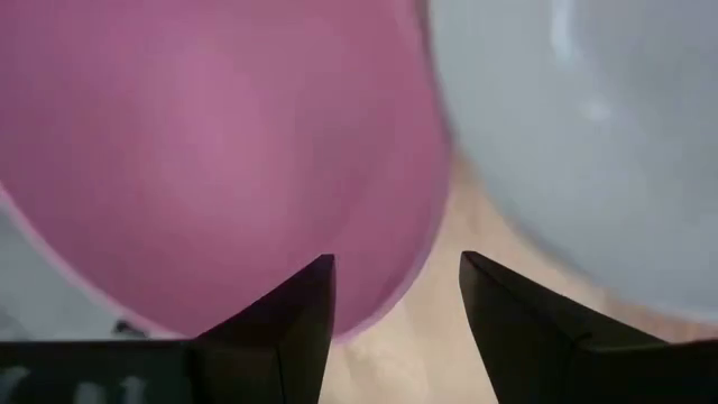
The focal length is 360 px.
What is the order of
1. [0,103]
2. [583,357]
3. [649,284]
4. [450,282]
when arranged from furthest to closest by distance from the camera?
1. [450,282]
2. [0,103]
3. [649,284]
4. [583,357]

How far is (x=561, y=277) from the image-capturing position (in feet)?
0.565

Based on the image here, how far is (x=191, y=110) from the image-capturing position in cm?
17.0

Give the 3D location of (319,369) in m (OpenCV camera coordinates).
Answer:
(-0.010, 0.038, 0.084)

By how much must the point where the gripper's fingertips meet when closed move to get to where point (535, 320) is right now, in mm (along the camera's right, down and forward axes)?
(22, 2, -43)

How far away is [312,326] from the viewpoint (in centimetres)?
7.6

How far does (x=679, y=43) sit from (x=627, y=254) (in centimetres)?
7.9

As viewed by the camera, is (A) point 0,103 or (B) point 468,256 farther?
(A) point 0,103

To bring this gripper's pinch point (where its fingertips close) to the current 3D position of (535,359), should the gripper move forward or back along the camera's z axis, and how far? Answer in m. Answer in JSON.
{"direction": "back", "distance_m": 0.042}

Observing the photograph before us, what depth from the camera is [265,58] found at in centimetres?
15.7

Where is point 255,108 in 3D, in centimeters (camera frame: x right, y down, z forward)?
(-5.0, -4.5, 16.8)

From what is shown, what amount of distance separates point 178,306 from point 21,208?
6.4 centimetres

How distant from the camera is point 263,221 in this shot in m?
0.176

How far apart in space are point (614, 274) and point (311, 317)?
8.1cm

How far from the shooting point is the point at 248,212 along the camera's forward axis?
178 millimetres

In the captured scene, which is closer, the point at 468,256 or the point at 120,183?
the point at 468,256

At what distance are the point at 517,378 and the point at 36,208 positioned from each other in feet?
0.538

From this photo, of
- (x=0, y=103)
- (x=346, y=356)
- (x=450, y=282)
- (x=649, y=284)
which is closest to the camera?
(x=649, y=284)

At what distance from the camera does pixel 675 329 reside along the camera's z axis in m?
0.170

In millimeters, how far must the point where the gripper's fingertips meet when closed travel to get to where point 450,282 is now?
87

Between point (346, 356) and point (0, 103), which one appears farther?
point (346, 356)

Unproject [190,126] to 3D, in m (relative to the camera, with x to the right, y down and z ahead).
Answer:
(-0.082, -0.038, 0.172)

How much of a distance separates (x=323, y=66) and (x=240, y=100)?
0.044m

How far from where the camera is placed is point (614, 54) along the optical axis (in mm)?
127

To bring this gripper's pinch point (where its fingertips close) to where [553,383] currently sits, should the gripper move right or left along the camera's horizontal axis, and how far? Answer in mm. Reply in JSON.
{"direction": "right", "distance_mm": 23}

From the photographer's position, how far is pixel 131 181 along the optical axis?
0.528ft
